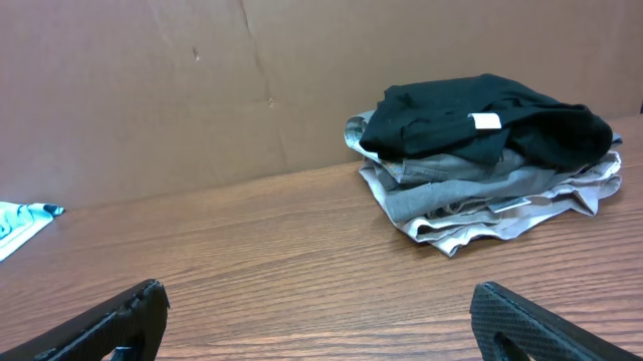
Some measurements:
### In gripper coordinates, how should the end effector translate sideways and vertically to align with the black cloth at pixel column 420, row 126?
Right by 4.5 inches, down by 1.1 inches

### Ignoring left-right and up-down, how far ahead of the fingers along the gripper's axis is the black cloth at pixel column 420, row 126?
~11.4 inches

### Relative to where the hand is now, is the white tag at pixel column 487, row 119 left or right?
Right

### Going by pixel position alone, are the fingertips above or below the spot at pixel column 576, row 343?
Above

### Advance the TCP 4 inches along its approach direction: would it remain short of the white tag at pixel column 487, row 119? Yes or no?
Yes

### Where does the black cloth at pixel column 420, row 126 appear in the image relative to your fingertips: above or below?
Above

